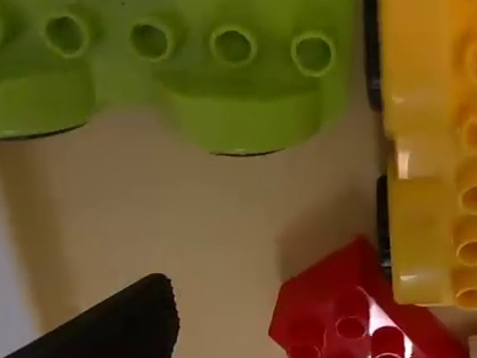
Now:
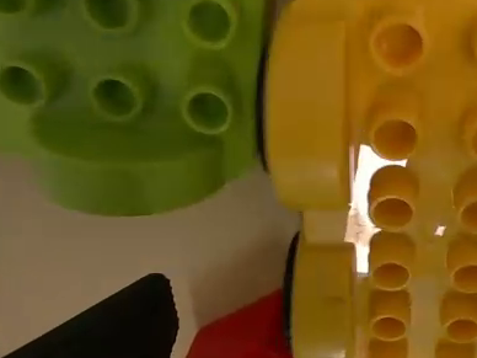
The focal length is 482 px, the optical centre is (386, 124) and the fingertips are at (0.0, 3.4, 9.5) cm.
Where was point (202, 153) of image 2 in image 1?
[304, 97]
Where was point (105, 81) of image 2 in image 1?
[224, 32]
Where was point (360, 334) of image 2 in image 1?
[448, 260]
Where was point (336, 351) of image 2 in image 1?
[430, 274]
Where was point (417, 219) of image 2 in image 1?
out of view
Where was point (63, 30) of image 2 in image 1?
out of view
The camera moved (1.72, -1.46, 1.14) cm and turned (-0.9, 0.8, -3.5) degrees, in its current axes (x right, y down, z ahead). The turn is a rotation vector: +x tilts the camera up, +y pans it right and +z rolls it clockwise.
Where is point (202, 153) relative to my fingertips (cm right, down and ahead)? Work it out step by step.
In image 1: (304, 97)
Lens distortion: small
Without the rotation = (304, 97) rotated by (0.9, -0.8, 3.5) degrees = (299, 84)
Parallax in x = 299 - 202 = 97 px
Pixels from centre = 299 - 386 = -87 px
Depth = (focal length * move right - pixels from centre * move ahead) / parallax = (482 * 1.72 - (-87) * 1.14) / 97 = (829.04 - (-99.18)) / 97 = 928.22 / 97 = 9.6 cm
Right of the camera = (x - centre x) * depth / focal length = (202 - 386) * 9.6 / 482 = -3.7 cm
Down from the camera = (y - centre y) * depth / focal length = (153 - 124) * 9.6 / 482 = 0.6 cm
From the fingertips = (right, down, depth) - fingertips = (-3.7, 0.6, 9.6) - (0.0, 3.4, 9.5) = (-3.7, -2.8, 0.1) cm
Between the fingers? no
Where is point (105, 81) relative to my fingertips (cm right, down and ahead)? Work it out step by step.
In image 1: (224, 32)
Lens distortion: small
Without the rotation = (224, 32) rotated by (0.9, -0.8, 3.5) degrees = (222, 14)
Parallax in x = 222 - 105 = 117 px
Pixels from centre = 222 - 386 = -164 px
Depth = (focal length * move right - pixels from centre * move ahead) / parallax = (482 * 1.72 - (-164) * 1.14) / 117 = (829.04 - (-186.96)) / 117 = 1016 / 117 = 8.7 cm
Right of the camera = (x - centre x) * depth / focal length = (105 - 386) * 8.7 / 482 = -5.1 cm
Down from the camera = (y - centre y) * depth / focal length = (81 - 124) * 8.7 / 482 = -0.8 cm
From the fingertips = (right, down, depth) - fingertips = (-5.1, -0.8, 8.7) - (0.0, 3.4, 9.5) = (-5.1, -4.2, -0.8) cm
Between the fingers? no
